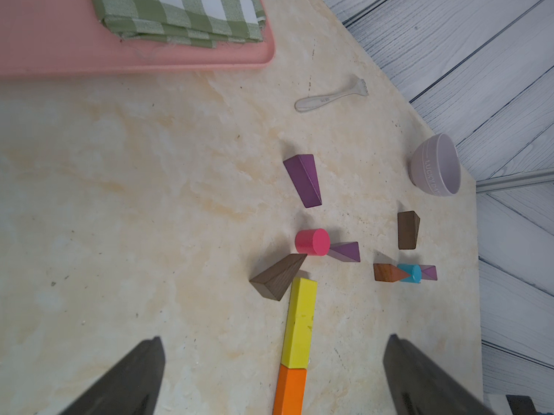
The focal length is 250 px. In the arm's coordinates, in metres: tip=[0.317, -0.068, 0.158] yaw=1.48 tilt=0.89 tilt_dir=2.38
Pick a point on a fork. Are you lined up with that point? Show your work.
Fork: pixel (311, 103)
Going straight down, the gripper lands at: (162, 298)
Error right in the image ~ 0.182 m
Error up in the image ~ 0.230 m
Image right, in the arm's axes = (cos(yaw), sin(yaw)) = (cos(1.48), sin(1.48)) = (0.091, 0.996)
Image up, in the arm's axes = (-sin(yaw), cos(yaw)) = (-0.996, 0.091)
Move = error right * image right + error up * image up = 0.182 * (0.091, 0.996) + 0.230 * (-0.996, 0.091) = (-0.213, 0.202) m
New position = tip + move = (0.317, -0.068) + (-0.213, 0.202) = (0.104, 0.134) m
Length of the move = sqrt((-0.213)**2 + 0.202**2) = 0.294 m
Lined up (within 0.02 m)? 0.294 >= 0.02, so no
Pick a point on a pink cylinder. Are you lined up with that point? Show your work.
Pink cylinder: pixel (311, 240)
Going straight down, the gripper lands at: (162, 298)
Error right in the image ~ 0.149 m
Error up in the image ~ 0.049 m
Image right, in the arm's axes = (cos(yaw), sin(yaw)) = (cos(1.48), sin(1.48)) = (0.091, 0.996)
Image up, in the arm's axes = (-sin(yaw), cos(yaw)) = (-0.996, 0.091)
Move = error right * image right + error up * image up = 0.149 * (0.091, 0.996) + 0.049 * (-0.996, 0.091) = (-0.035, 0.153) m
New position = tip + move = (0.317, -0.068) + (-0.035, 0.153) = (0.282, 0.085) m
Length of the move = sqrt((-0.035)**2 + 0.153**2) = 0.157 m
Lined up (within 0.02 m)? 0.157 >= 0.02, so no
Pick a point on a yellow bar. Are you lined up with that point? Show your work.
Yellow bar: pixel (304, 288)
Going straight down, the gripper lands at: (162, 298)
Error right in the image ~ 0.152 m
Error up in the image ~ -0.001 m
Image right, in the arm's axes = (cos(yaw), sin(yaw)) = (cos(1.48), sin(1.48)) = (0.091, 0.996)
Image up, in the arm's axes = (-sin(yaw), cos(yaw)) = (-0.996, 0.091)
Move = error right * image right + error up * image up = 0.152 * (0.091, 0.996) + (-0.001) * (-0.996, 0.091) = (0.015, 0.151) m
New position = tip + move = (0.317, -0.068) + (0.015, 0.151) = (0.332, 0.083) m
Length of the move = sqrt(0.015**2 + 0.151**2) = 0.152 m
Lined up (within 0.02 m)? 0.152 >= 0.02, so no
